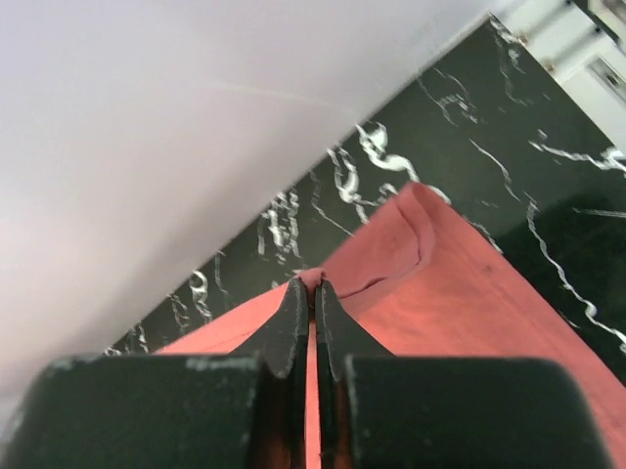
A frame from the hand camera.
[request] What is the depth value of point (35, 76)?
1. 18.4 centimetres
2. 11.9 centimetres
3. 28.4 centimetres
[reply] 1
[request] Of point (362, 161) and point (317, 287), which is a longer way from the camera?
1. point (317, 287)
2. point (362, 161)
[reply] 2
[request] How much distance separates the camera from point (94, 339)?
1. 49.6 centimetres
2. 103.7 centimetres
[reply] 1
